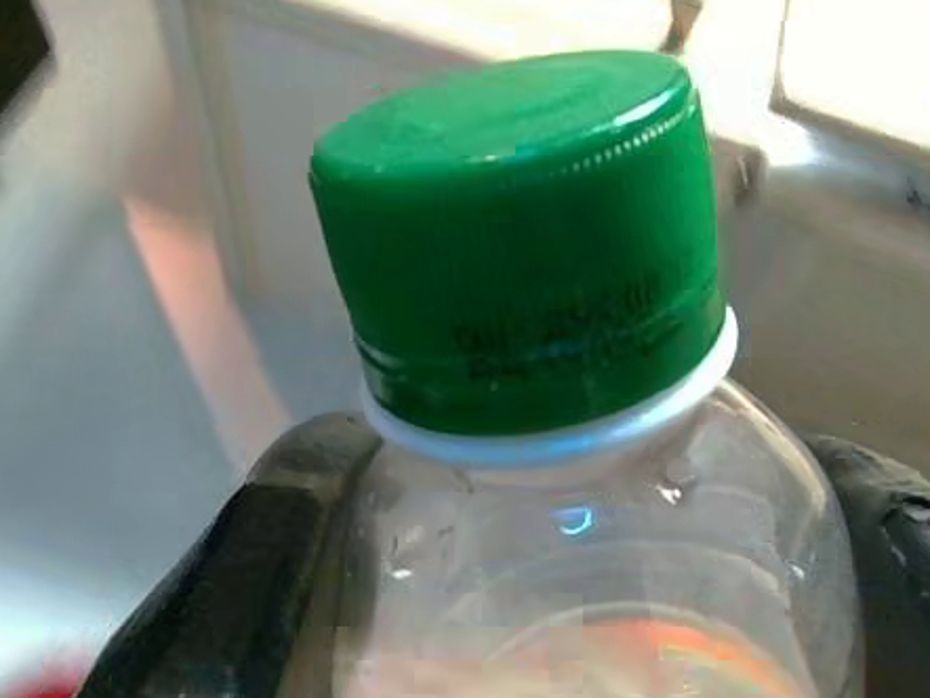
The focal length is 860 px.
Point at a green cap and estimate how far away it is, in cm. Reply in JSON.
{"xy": [520, 236], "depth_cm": 5.8}
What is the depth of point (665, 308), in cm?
6.2
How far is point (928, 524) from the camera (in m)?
0.069
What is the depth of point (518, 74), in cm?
7.3
